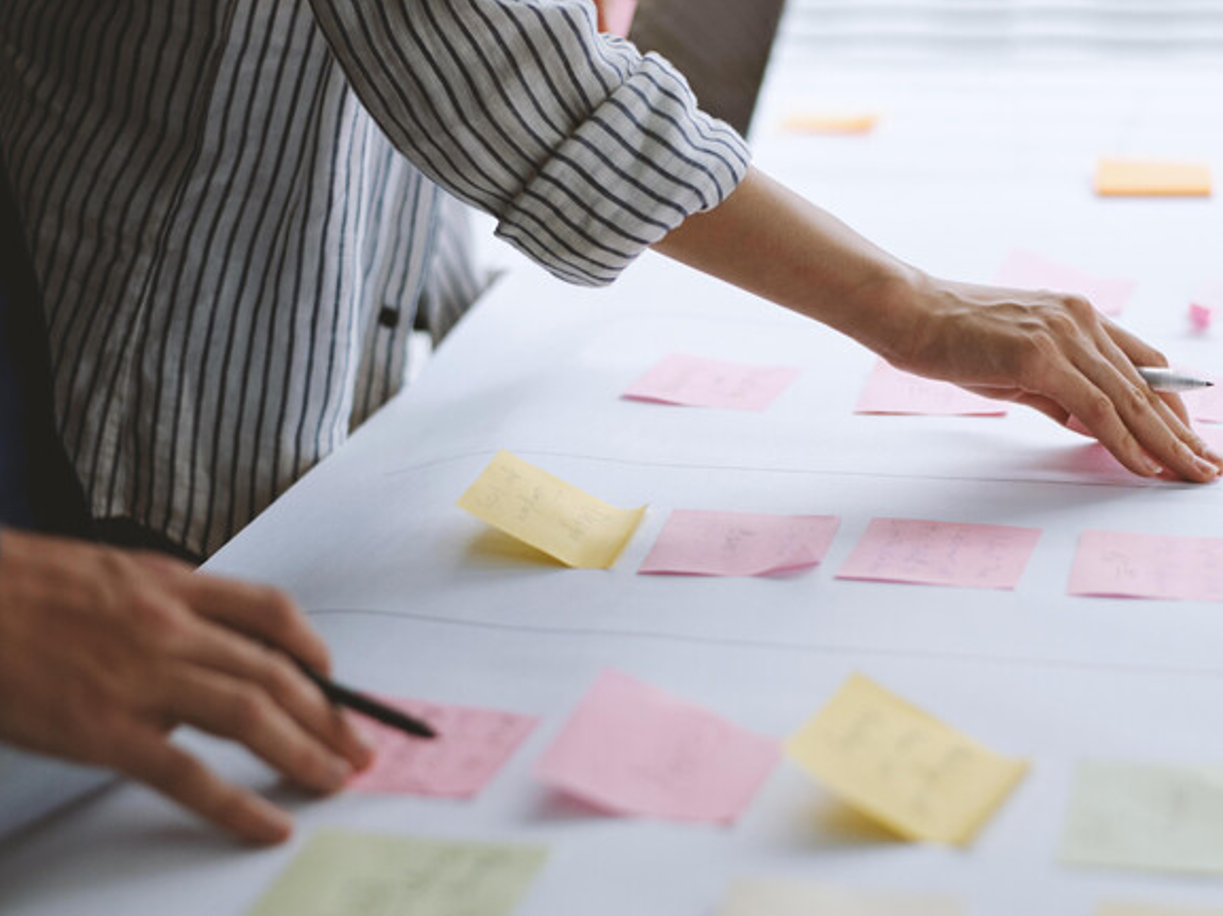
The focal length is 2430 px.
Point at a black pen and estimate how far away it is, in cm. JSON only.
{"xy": [367, 705], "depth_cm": 80.9}
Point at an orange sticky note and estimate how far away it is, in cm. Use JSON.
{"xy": [1149, 177], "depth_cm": 141.7}
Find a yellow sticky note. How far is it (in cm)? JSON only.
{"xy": [904, 764], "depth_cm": 79.3}
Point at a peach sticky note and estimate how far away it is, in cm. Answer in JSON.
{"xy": [656, 755], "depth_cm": 81.0}
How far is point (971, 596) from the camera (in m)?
0.90
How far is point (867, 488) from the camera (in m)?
1.00
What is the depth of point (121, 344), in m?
1.08
